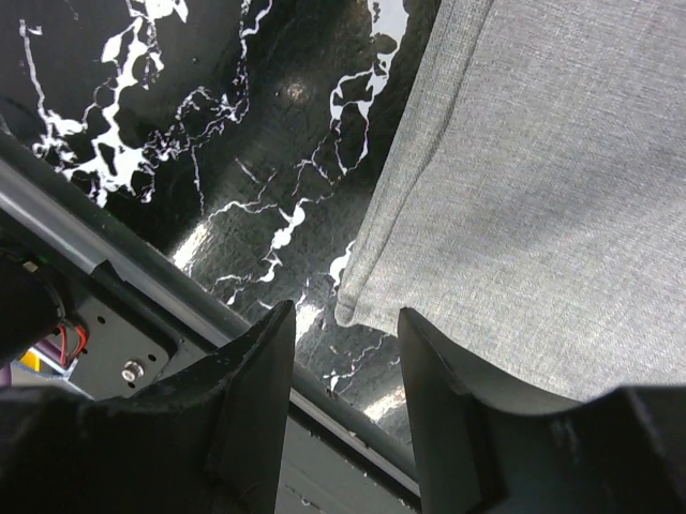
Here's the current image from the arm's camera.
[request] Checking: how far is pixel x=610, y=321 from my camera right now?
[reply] 19.4 centimeters
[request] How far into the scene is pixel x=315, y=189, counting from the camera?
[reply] 20.1 centimeters
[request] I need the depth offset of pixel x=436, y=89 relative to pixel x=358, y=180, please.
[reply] -2.9 centimeters
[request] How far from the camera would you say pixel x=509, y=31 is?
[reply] 15.1 centimeters
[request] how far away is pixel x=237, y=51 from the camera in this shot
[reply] 17.8 centimeters
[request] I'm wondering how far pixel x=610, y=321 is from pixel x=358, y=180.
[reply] 13.5 centimeters
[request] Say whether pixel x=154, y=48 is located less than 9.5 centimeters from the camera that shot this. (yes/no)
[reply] no
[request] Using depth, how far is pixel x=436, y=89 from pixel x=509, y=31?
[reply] 3.2 centimeters
